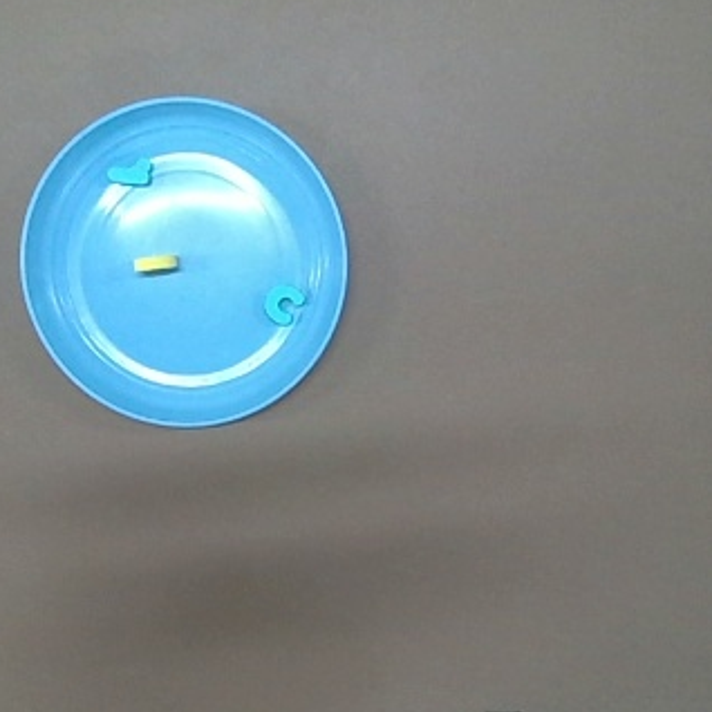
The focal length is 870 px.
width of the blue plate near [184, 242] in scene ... 7.7 inches.
